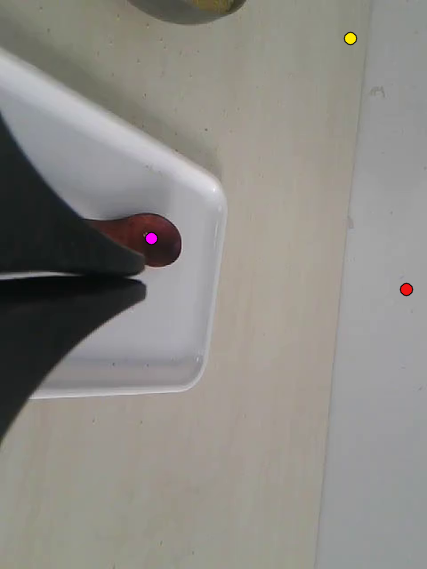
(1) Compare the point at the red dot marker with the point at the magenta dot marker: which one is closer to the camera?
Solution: the point at the magenta dot marker
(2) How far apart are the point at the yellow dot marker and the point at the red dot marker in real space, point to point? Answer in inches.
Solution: 15.4 inches
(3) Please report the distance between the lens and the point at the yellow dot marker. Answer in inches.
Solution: 26.6 inches
